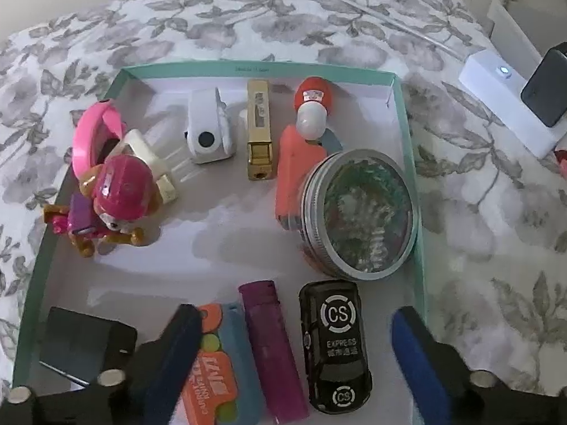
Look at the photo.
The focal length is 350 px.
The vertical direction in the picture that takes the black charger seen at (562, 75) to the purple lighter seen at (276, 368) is down.
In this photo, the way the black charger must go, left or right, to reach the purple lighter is left.
